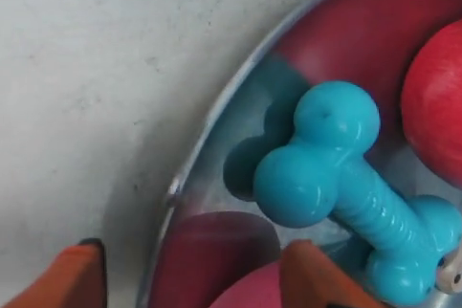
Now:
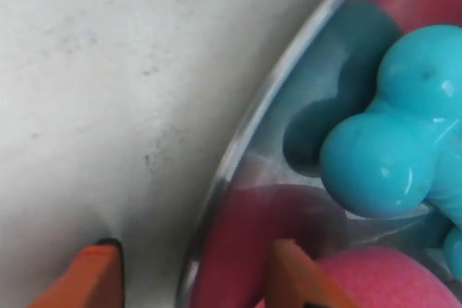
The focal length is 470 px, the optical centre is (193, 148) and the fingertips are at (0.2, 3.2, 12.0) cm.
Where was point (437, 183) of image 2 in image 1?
[343, 199]
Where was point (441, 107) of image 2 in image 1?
[338, 138]
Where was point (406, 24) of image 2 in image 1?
[312, 80]
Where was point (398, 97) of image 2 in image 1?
[307, 132]
